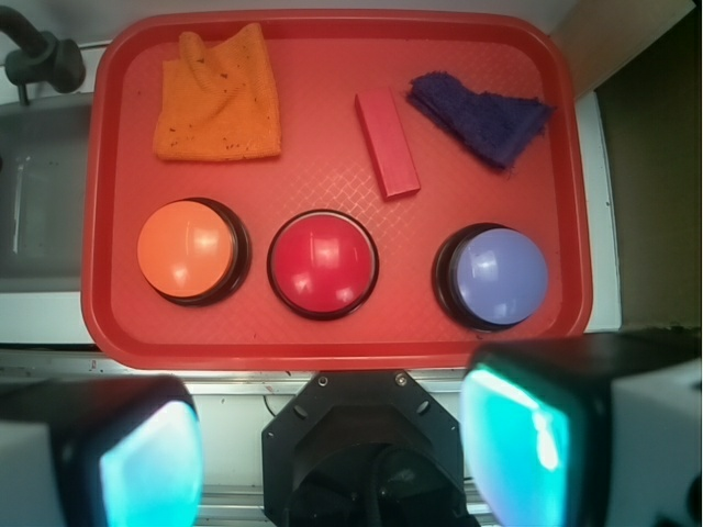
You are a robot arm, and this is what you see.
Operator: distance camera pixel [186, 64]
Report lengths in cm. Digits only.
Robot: 29.8
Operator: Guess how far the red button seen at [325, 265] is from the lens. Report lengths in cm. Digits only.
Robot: 26.3
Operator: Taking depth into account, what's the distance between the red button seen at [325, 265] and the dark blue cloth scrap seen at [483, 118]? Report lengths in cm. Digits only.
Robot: 17.9
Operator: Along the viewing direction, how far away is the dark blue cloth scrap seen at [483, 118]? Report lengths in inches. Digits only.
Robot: 11.5
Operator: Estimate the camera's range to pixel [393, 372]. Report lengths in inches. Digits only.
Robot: 11.1
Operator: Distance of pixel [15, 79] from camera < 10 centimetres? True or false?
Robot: false
